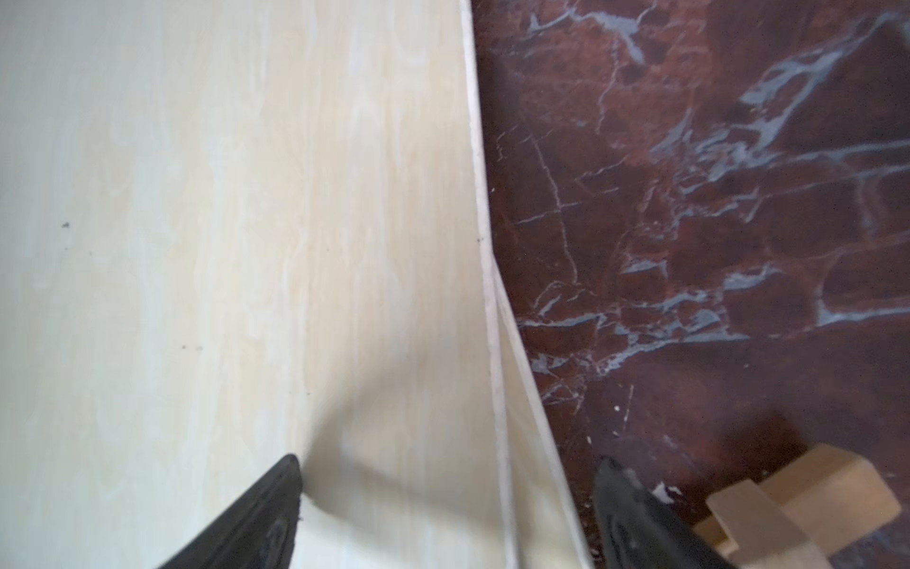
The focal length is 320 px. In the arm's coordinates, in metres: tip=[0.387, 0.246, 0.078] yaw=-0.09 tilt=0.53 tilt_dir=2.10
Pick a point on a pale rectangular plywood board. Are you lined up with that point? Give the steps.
Pale rectangular plywood board: pixel (248, 303)
Spot straight below the gripper: (446, 469)
Offset right in the picture ≈ -0.071 m
Offset up in the picture ≈ 0.044 m
Picture right, in the arm's axes = (cos(yaw), sin(yaw)) = (cos(-0.09), sin(-0.09)) = (0.996, -0.090)
Picture up, in the arm's axes = (-sin(yaw), cos(yaw)) = (0.090, 0.996)
Move = offset right · picture right + offset up · picture up = -0.071 · (0.996, -0.090) + 0.044 · (0.090, 0.996) = (-0.067, 0.050) m
Target = tip + move = (0.387, 0.246) + (-0.067, 0.050) = (0.320, 0.296) m
Length of the move = √((-0.067)² + 0.050²) = 0.084 m
Lined up (within 0.02 m)? 0.084 ≥ 0.02, so no
